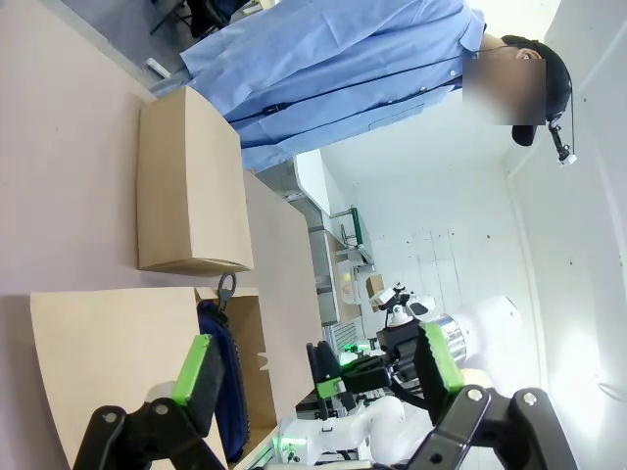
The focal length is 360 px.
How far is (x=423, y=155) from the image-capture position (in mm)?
3557

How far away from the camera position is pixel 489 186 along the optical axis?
3.714 metres

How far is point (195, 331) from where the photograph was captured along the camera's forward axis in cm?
37.0

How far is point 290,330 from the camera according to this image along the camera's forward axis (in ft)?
2.965

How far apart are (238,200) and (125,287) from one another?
221mm

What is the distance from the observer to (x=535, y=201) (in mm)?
3184

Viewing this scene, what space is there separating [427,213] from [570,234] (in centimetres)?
159.5

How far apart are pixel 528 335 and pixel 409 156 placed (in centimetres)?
234.3

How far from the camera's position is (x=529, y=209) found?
334.7 centimetres

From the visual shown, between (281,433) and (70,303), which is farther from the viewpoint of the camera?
(281,433)

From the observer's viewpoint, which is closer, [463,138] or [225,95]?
[225,95]

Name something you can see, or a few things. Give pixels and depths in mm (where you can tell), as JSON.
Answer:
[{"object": "blue shirt", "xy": [323, 69], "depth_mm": 694}, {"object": "closed box", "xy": [187, 187], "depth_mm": 402}, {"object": "pouch", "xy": [223, 367]}]

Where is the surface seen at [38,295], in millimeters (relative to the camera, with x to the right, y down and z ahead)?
(-216, 43, 218)

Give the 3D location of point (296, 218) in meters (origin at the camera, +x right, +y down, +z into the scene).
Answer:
(-0.055, -0.070, 1.161)

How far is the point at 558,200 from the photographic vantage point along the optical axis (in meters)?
2.745

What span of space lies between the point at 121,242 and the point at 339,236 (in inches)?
85.85

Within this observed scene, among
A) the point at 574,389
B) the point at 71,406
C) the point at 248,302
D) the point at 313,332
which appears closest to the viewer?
the point at 71,406

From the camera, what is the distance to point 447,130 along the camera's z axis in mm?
3187
